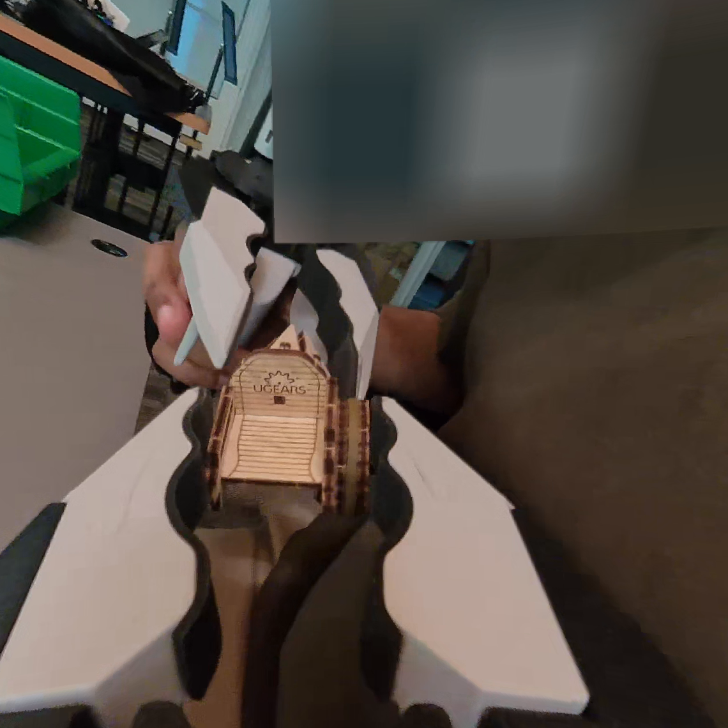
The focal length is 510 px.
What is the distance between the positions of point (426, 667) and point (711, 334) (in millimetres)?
161

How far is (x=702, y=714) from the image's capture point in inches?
2.37

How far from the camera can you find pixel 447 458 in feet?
0.350

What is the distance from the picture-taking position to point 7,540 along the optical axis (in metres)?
0.171

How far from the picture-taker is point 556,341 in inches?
9.32

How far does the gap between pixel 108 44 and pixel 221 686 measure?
5.389 feet

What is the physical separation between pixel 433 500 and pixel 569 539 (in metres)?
0.110

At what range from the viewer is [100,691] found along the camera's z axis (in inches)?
2.10

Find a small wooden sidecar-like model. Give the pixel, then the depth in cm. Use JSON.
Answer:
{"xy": [272, 448], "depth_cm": 13.0}

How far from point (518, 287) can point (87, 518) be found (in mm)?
242

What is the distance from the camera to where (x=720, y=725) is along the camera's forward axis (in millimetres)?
126

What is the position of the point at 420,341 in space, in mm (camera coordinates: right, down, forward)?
(40, -12, 411)

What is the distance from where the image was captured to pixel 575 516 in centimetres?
18.3

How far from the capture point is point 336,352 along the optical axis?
7.20 inches

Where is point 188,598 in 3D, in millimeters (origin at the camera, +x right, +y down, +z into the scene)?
(-25, 34, 68)
